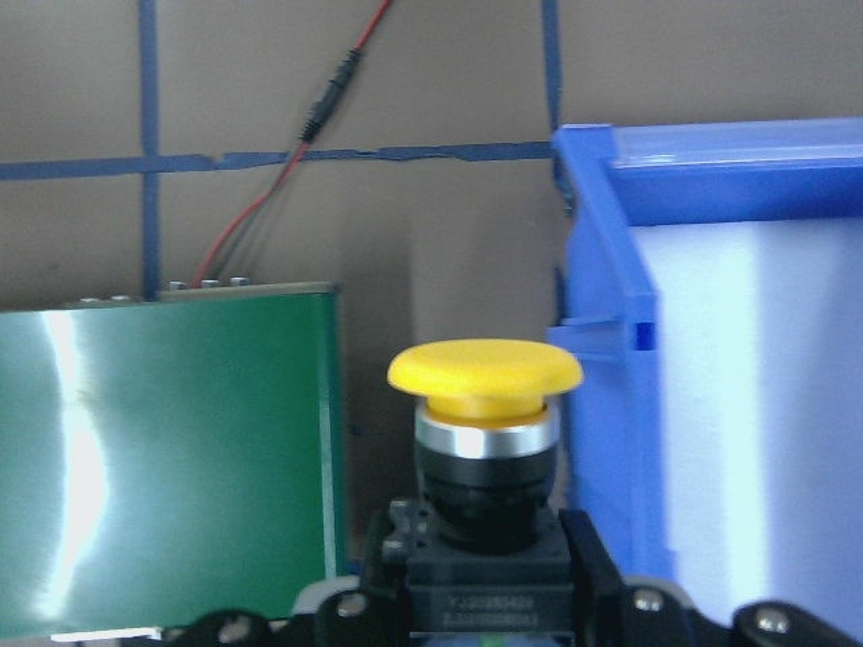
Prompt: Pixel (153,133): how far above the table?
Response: It's 0 millimetres up.

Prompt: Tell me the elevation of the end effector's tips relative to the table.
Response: The drop is 204 millimetres.

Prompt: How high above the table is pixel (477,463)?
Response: It's 236 millimetres up.

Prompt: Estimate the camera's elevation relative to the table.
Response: It's 365 millimetres up.

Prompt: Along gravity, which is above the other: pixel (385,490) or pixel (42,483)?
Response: It's pixel (42,483).

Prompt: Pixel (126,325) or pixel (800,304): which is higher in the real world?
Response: Pixel (126,325) is higher.

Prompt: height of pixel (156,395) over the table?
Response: It's 70 millimetres up.

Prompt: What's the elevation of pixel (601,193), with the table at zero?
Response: It's 89 millimetres up.

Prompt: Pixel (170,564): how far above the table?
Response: It's 71 millimetres up.

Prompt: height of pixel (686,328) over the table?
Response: It's 26 millimetres up.

